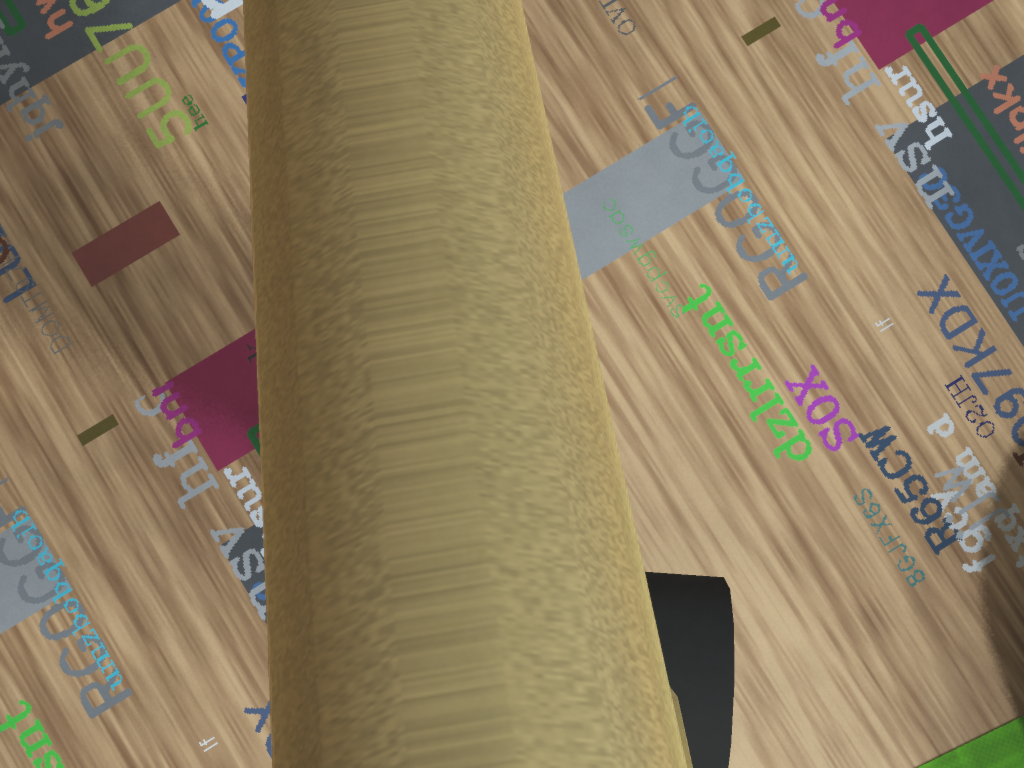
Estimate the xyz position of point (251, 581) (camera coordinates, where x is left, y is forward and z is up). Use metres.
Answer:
(0.091, 0.607, -0.069)

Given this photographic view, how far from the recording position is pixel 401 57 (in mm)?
260

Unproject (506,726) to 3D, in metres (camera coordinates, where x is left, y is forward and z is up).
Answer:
(0.001, 0.184, -0.036)

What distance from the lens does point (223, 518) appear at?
611 mm

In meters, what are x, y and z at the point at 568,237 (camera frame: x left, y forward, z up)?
(-0.008, 0.260, 0.022)

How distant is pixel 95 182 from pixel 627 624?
0.466m

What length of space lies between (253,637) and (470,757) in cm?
43.4

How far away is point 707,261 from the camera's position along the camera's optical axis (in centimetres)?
62.4

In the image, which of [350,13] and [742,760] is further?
[742,760]

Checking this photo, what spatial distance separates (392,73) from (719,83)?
0.393 m

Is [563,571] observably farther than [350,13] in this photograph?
No

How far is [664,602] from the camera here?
0.420m

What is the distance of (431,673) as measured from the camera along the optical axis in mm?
189

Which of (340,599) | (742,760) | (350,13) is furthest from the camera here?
(742,760)

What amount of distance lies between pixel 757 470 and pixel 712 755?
0.219 meters

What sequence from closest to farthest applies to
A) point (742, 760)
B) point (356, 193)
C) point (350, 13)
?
point (356, 193)
point (350, 13)
point (742, 760)

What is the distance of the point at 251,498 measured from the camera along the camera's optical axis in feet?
2.006

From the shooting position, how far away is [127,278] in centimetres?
62.3

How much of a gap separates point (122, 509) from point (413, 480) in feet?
1.392

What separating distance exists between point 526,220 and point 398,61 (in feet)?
0.114

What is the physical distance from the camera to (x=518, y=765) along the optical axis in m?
0.181

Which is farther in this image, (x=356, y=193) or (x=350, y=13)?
(x=350, y=13)

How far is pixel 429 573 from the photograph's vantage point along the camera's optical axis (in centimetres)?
19.8
